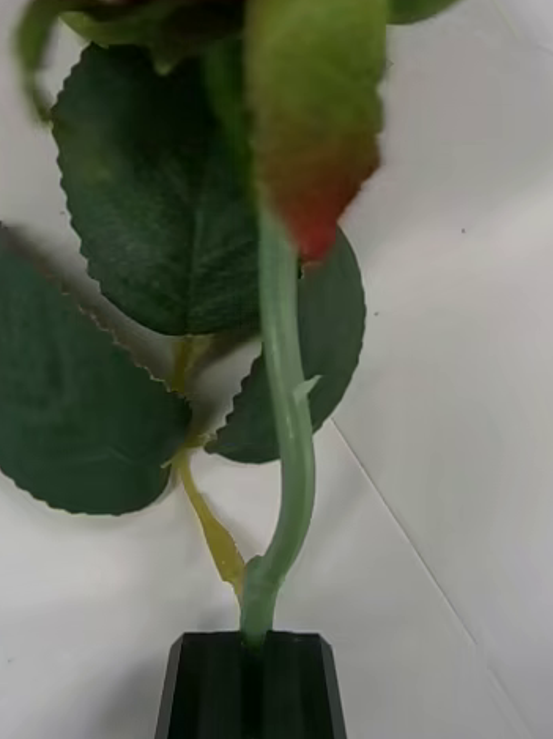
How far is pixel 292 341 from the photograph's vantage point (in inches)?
3.57

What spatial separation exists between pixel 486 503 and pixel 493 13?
97 millimetres

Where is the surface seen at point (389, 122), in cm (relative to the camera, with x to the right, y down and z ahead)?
(2.1, -4.7, 11.5)

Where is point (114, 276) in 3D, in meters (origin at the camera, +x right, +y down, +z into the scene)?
(-0.024, -0.014, 0.091)

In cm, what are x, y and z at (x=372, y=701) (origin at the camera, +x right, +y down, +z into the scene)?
(1.9, 6.6, 12.6)

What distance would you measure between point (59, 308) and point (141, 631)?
0.062 m

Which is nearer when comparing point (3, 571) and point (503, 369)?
point (3, 571)

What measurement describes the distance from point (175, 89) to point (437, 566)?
0.101 m

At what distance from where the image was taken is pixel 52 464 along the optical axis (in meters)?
0.096

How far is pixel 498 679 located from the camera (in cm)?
13.3

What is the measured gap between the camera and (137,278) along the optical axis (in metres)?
0.091

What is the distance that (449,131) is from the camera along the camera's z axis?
0.387 ft

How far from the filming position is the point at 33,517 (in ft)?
0.349

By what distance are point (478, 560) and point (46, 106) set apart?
0.388 feet

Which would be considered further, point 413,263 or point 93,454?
point 413,263

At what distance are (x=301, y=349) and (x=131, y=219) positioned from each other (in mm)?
31

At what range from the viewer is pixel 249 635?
4.14 inches

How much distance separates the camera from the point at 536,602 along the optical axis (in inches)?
5.26

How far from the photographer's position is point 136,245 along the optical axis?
0.291 feet

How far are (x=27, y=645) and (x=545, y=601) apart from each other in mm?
104
